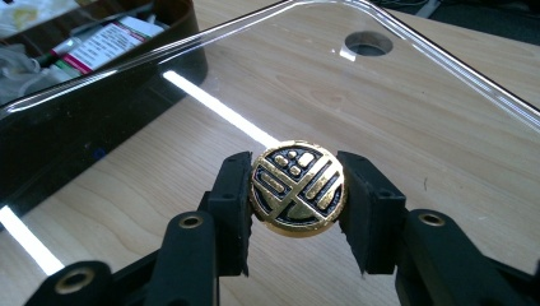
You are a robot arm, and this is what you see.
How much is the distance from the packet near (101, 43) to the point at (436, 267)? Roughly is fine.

10 in.

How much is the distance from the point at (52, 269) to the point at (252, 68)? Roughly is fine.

9 in.

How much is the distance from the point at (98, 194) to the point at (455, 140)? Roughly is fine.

10 in.

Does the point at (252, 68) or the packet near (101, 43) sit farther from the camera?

The point at (252, 68).

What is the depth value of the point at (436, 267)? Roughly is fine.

2 in.

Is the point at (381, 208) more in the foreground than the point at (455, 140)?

Yes.

